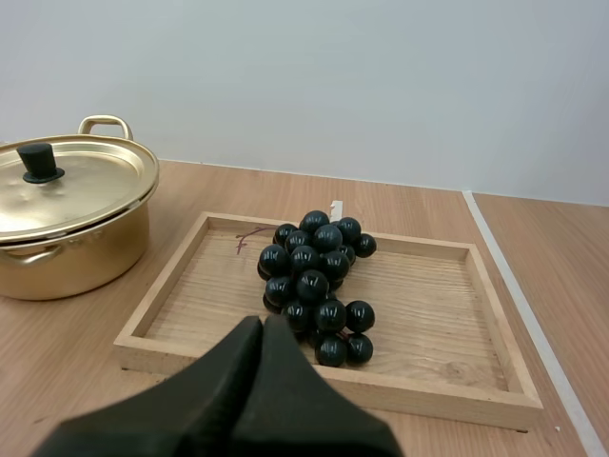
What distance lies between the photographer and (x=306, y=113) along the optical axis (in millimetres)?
443

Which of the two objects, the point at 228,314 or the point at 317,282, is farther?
the point at 228,314

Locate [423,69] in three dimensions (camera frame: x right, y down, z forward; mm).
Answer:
(127, -178, 399)

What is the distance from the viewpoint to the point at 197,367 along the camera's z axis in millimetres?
77

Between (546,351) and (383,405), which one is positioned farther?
(546,351)

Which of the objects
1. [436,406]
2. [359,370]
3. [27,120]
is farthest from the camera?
[27,120]

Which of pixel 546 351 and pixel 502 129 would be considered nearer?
pixel 546 351

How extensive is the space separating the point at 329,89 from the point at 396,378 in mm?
324

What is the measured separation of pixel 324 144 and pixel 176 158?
0.664ft

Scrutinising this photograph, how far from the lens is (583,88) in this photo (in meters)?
0.391

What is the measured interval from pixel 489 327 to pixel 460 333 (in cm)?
2.3

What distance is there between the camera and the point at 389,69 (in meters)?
0.404

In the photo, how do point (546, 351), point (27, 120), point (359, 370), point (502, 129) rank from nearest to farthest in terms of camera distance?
1. point (359, 370)
2. point (546, 351)
3. point (502, 129)
4. point (27, 120)

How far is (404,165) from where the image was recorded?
1.530 ft

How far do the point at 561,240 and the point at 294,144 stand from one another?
1.064 feet

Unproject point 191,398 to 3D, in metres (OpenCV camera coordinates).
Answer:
(-0.019, 0.028, 0.062)

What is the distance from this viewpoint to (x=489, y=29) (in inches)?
14.58

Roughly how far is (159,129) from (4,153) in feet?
0.601

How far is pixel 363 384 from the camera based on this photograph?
21.8 centimetres

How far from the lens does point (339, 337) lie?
0.765ft

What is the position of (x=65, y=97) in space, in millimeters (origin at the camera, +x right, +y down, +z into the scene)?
(-309, -173, 467)

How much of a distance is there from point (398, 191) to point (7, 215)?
15.31 inches

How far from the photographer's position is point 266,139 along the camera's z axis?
469mm
